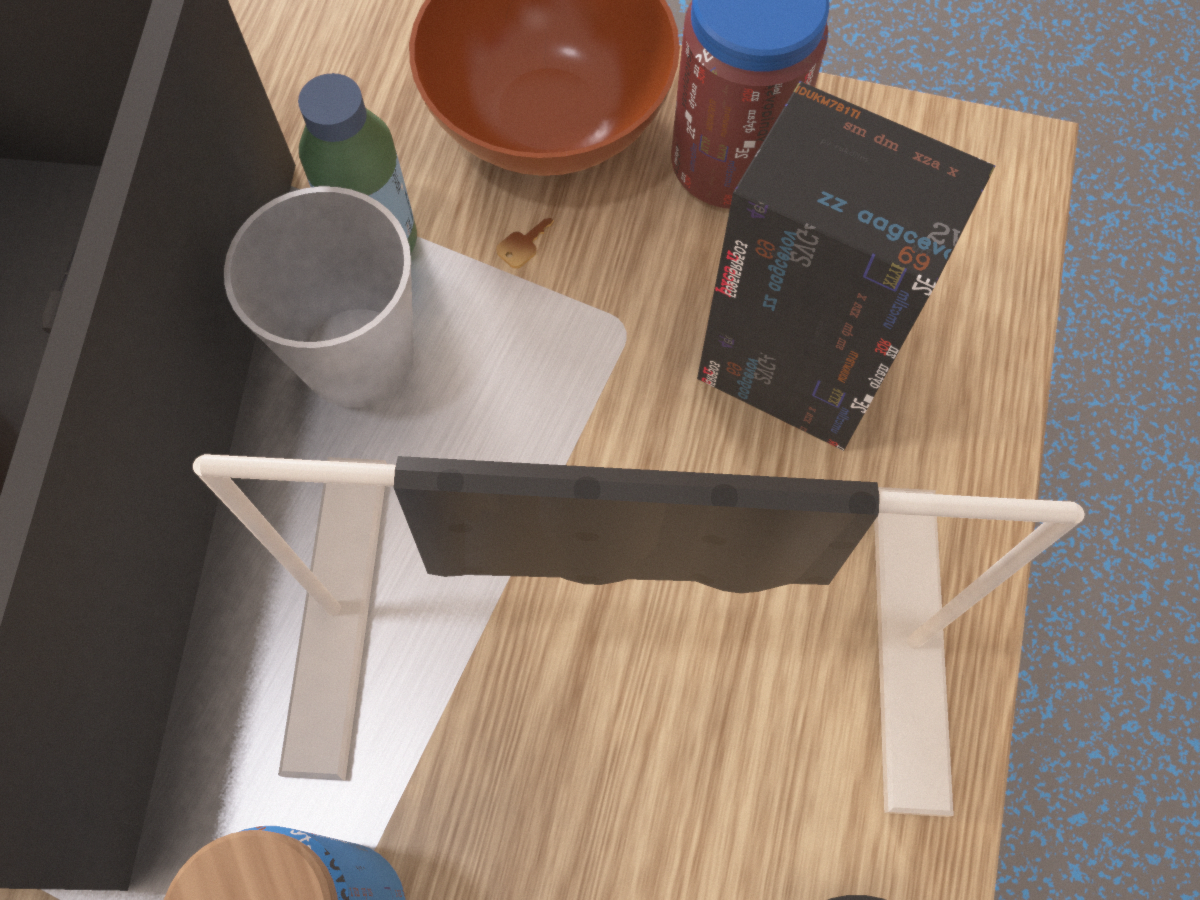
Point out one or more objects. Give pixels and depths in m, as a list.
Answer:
- box [831, 260]: 0.459 m
- bottle [351, 147]: 0.550 m

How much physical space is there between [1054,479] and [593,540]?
1016mm

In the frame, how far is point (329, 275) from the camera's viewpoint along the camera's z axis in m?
0.598

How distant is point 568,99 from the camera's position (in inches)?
26.78

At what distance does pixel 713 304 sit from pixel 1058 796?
84.7 cm

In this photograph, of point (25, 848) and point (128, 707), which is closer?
point (25, 848)

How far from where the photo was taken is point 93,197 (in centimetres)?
45.8

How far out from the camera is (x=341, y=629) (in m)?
0.553

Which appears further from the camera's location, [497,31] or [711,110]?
[497,31]

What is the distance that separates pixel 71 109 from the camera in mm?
614

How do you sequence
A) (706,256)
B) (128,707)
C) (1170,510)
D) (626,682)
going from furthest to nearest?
1. (1170,510)
2. (706,256)
3. (626,682)
4. (128,707)

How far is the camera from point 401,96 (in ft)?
2.250

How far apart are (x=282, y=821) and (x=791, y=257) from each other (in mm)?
347

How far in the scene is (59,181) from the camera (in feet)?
2.160

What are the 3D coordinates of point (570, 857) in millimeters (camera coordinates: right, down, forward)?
(-14, 189, 526)

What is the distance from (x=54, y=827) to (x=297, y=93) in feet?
1.438

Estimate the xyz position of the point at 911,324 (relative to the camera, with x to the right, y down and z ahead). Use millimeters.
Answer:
(129, -52, 469)

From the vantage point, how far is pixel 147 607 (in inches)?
20.21
